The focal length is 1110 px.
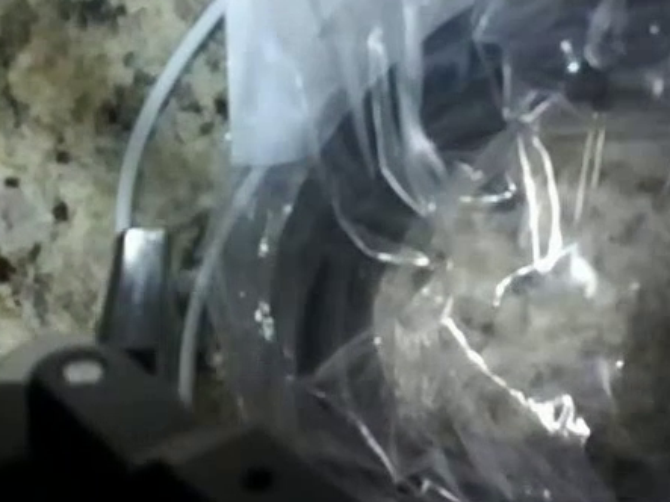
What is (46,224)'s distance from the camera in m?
0.201

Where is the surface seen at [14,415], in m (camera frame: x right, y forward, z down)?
(-0.034, 0.115, 0.017)

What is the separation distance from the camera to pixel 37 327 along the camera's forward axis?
20.7cm

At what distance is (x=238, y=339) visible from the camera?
19.9 cm

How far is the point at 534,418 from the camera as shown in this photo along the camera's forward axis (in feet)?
0.665

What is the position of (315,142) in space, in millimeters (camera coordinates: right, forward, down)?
(-4, 187, -18)

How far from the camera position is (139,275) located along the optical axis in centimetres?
14.3

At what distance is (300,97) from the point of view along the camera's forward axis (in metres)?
0.185

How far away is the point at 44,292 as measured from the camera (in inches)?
8.07

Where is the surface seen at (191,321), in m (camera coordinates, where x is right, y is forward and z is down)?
(-0.027, 0.209, 0.013)

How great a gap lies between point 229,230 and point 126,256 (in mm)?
52

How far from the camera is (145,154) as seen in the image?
19.9cm

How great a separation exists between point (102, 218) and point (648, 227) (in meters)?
0.097

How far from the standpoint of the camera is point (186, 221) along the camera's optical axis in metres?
0.204
